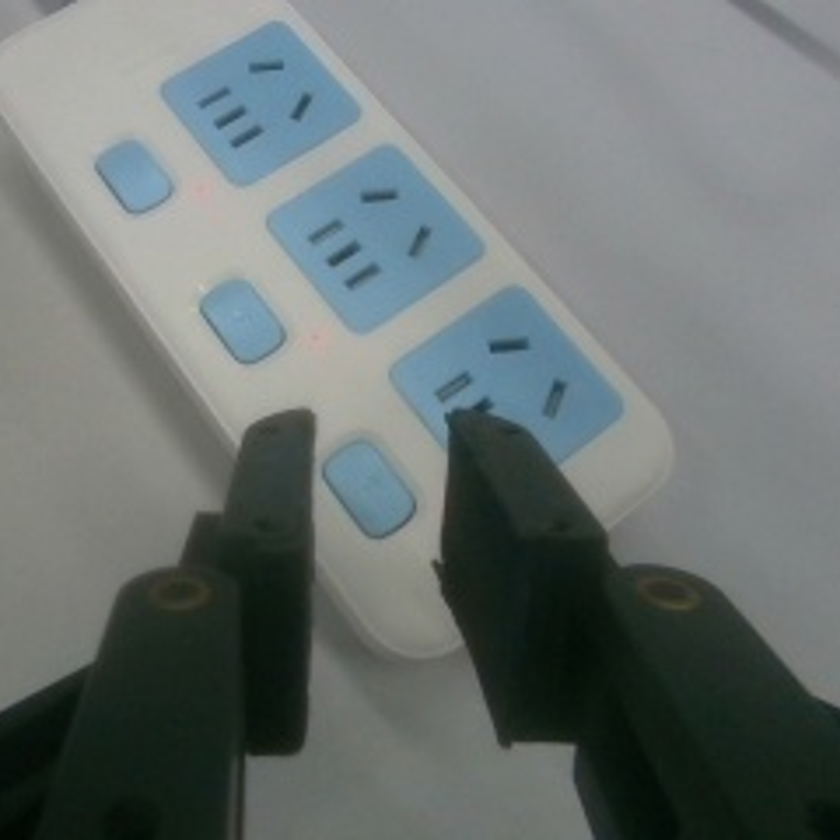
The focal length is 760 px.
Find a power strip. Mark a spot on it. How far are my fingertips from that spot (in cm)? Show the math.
Where the fingertips would meet: at (373, 464), depth ≈ 11.2 cm
Power strip: at (323, 281), depth ≈ 15.5 cm
Ahead = object depth − fingertip depth = 15.5 − 11.2 = 4.3 cm
Right of the fingertips ≈ -0.7 cm
Down from the fingertips ≈ -3.5 cm
Total distance = √(ahead² + right² + down²) = √(4.3² + (-0.7)² + (-3.5)²) = 5.6 cm
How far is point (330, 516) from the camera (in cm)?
14.1
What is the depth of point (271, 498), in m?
0.083
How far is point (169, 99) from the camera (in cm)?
16.9
